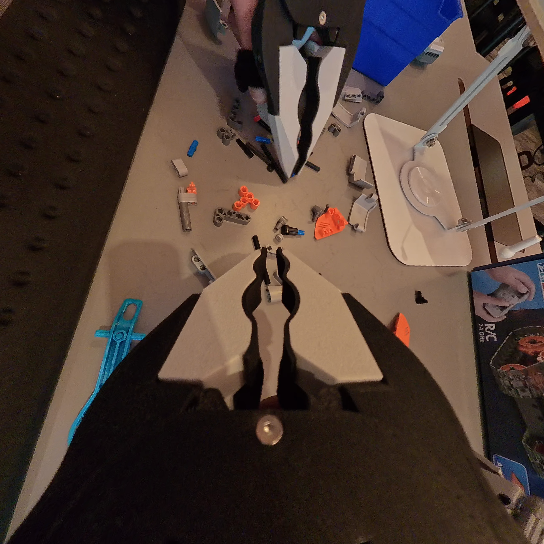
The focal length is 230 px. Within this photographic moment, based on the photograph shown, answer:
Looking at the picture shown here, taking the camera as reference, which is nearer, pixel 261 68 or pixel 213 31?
pixel 261 68

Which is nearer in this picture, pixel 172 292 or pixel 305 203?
pixel 172 292

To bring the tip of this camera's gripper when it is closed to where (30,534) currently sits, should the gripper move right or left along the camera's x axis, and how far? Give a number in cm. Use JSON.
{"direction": "left", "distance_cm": 4.2}

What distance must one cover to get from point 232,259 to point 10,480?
0.577ft

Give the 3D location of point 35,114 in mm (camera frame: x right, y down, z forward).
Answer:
(-157, -104, 152)

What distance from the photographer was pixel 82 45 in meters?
0.17

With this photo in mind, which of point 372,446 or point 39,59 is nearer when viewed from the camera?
point 372,446

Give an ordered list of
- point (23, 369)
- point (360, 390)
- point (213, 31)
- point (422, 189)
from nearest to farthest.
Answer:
point (360, 390) → point (23, 369) → point (213, 31) → point (422, 189)

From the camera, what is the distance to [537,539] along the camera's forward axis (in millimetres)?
102

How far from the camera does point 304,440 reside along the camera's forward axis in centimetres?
4.8

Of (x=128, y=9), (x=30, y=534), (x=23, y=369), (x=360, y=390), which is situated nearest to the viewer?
(x=30, y=534)

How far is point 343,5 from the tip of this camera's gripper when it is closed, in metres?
0.18

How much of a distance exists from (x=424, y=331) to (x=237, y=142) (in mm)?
298

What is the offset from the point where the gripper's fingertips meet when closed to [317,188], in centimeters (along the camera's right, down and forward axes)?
(5.1, -8.0, 10.7)

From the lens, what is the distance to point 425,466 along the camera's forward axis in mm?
44

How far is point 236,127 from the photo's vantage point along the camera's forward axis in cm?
23.4

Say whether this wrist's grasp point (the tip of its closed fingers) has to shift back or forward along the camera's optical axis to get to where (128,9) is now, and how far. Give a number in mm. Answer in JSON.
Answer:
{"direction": "forward", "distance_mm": 45}

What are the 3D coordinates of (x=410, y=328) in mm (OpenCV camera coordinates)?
(160, 66, 263)

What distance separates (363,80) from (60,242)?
1.417 feet

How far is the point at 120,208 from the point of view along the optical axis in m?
0.18

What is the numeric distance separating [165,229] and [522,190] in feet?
2.23

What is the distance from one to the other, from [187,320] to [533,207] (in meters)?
3.23

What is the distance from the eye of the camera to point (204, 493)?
4.1 centimetres

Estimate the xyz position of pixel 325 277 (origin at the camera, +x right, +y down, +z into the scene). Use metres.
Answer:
(0.056, 0.006, 0.236)

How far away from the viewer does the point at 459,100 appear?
0.894 feet

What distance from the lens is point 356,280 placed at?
0.25 m

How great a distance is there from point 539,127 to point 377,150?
2.00 m
